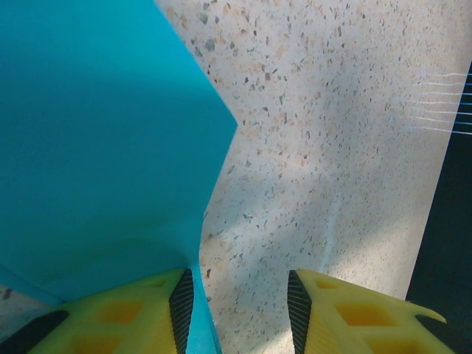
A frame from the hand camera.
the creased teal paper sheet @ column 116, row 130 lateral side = Left
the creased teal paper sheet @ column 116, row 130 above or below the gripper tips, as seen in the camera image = Above
